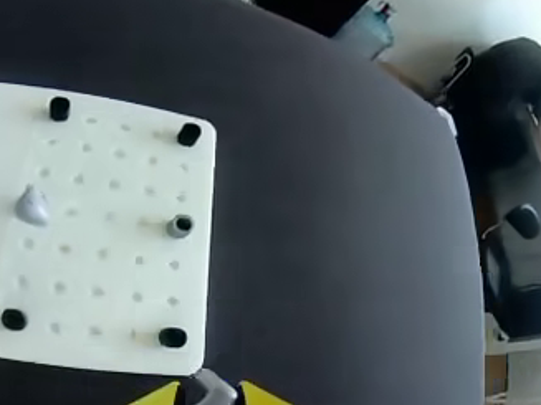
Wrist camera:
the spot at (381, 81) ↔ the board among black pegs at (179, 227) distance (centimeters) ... 33.0
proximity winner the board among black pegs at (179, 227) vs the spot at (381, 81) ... board among black pegs at (179, 227)
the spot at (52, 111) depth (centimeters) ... 16.8
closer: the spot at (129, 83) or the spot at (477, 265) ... spot at (129, 83)
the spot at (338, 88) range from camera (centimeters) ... 34.0
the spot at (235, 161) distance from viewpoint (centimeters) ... 23.6
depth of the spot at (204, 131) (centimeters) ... 22.5
